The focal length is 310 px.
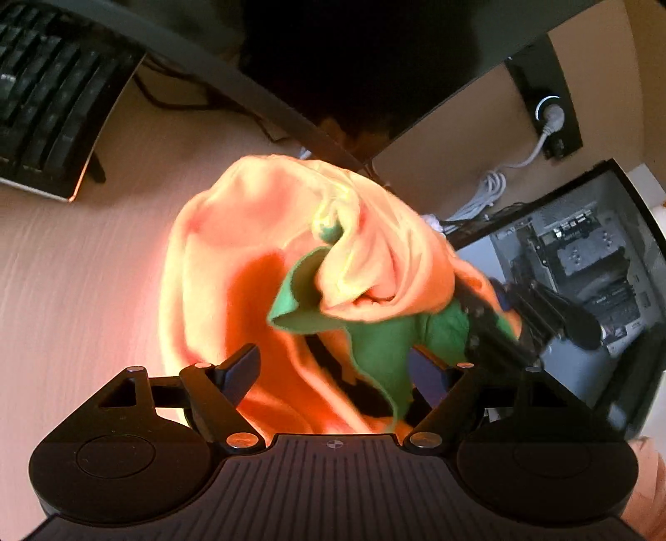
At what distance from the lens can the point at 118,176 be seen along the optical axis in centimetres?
17.9

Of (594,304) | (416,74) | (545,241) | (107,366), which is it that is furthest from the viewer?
(545,241)

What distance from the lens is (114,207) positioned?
0.171m

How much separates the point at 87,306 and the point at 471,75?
289 millimetres

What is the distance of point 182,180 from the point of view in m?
0.224

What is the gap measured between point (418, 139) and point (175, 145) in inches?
13.68

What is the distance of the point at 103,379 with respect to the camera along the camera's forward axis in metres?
0.129

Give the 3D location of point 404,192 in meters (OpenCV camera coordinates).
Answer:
(0.126, -0.136, 0.522)

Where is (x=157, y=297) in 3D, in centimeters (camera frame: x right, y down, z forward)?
(-11.3, 1.8, 17.7)

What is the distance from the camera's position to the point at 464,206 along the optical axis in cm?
55.3

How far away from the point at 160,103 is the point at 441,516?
1.079ft

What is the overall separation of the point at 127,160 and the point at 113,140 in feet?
0.077

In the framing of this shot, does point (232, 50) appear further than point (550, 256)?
No

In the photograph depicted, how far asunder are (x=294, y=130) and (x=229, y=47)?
3.01 inches

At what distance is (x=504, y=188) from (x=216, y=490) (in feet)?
1.886

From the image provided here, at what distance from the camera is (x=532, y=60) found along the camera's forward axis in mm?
288

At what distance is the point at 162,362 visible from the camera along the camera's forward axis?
0.162 meters

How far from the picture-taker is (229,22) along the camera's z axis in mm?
131

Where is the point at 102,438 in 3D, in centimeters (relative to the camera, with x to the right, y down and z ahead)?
(-5.3, 3.9, 4.8)

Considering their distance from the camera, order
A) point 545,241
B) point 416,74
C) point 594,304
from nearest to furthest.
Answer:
point 416,74, point 594,304, point 545,241

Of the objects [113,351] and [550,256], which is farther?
[550,256]

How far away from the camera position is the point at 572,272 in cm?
38.8

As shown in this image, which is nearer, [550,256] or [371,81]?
[371,81]
